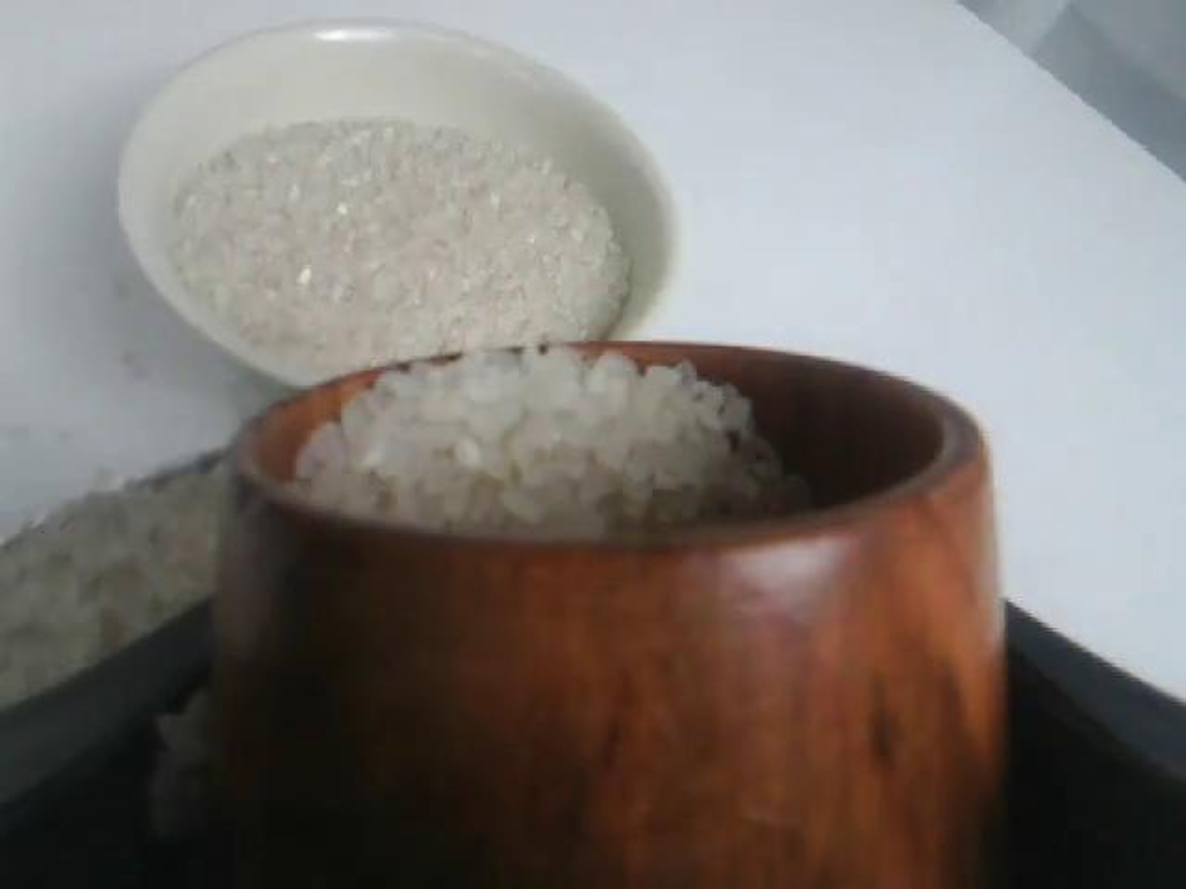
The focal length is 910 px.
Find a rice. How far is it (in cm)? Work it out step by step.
Location: (353, 245)
Opposite edges: (177, 268), (601, 209)
Apparent span = √((601 − 177)² + (268 − 209)²) = 428 px
True span ≈ 11.1 cm
Distance from the camera = focal length × true span / apparent span = 910 × 11.1 / 428 = 23.6 cm
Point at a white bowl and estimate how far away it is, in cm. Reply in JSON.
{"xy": [319, 69], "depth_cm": 25.3}
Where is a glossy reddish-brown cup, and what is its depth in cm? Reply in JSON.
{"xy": [760, 704], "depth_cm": 6.5}
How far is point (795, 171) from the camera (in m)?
0.362
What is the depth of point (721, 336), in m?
0.299
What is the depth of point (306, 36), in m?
0.250
